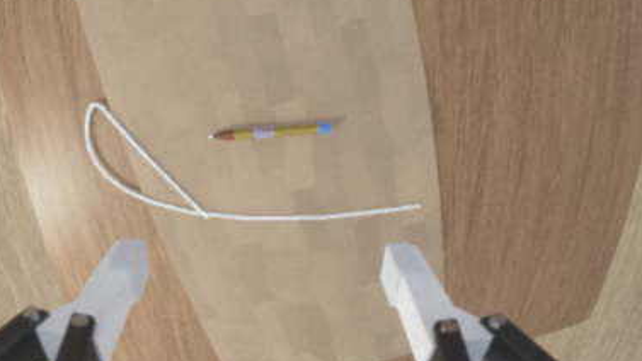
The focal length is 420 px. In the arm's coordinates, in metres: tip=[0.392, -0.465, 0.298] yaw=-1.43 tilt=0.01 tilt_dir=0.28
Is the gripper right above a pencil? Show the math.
Pencil: at (273, 131)
Where the gripper would land: (268, 83)
Offset right in the picture: about 0.006 m
Offset up in the picture: about -0.046 m
Picture right, in the arm's axes = (cos(yaw), sin(yaw)) = (cos(-1.43), sin(-1.43)) = (0.140, -0.990)
Picture up, in the arm's axes = (-sin(yaw), cos(yaw)) = (0.990, 0.140)
Move = offset right * picture right + offset up * picture up = 0.006 * (0.140, -0.990) + (-0.046) * (0.990, 0.140) = (-0.045, -0.012) m
New position = tip + move = (0.392, -0.465) + (-0.045, -0.012) = (0.347, -0.477) m
Length of the move = sqrt((-0.045)^2 + (-0.012)^2) = 0.047 m
Lined up (within 0.02 m)? 0.047 >= 0.02, so no
